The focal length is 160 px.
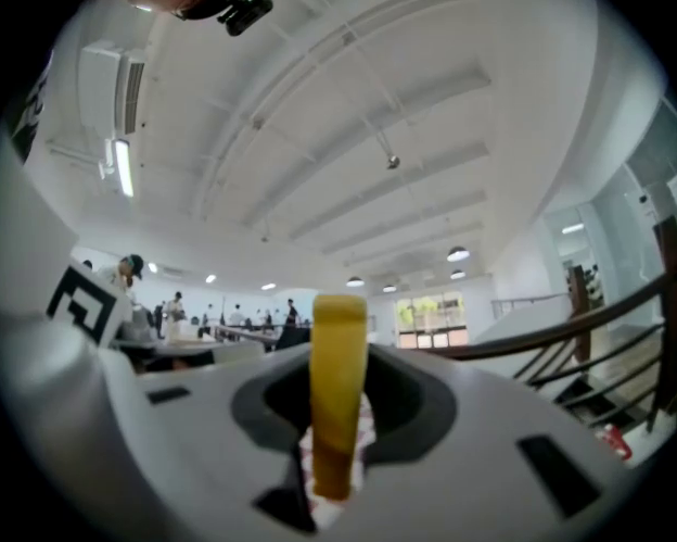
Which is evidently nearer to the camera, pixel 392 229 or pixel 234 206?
pixel 234 206

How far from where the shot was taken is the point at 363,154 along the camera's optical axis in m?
2.437

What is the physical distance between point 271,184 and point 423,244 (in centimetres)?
484.1

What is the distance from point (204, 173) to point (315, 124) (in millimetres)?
2012

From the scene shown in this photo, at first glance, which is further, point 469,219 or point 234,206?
point 469,219

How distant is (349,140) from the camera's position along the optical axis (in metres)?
2.008

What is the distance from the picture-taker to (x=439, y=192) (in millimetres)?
3164

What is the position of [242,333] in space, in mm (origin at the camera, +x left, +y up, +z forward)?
(1313, -865, 1991)

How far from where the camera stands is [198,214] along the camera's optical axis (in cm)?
293.0

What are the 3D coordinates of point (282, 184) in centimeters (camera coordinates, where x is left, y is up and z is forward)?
(110.8, 169.6, 288.8)

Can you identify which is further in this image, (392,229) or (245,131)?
(392,229)

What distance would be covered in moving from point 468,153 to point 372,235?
10.690ft

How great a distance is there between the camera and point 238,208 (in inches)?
130.49

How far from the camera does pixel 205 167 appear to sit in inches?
78.20

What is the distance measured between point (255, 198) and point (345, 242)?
123.35 inches

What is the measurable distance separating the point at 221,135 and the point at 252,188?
1299 millimetres

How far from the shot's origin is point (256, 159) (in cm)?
223.7

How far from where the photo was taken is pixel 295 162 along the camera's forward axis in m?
2.447

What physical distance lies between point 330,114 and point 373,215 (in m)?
2.755

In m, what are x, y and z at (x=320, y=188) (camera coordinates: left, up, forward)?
(0.386, 1.737, 3.203)

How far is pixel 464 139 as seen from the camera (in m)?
1.855

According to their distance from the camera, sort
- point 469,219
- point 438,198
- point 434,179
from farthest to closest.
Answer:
point 469,219, point 438,198, point 434,179

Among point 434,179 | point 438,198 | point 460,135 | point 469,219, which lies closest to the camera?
point 460,135
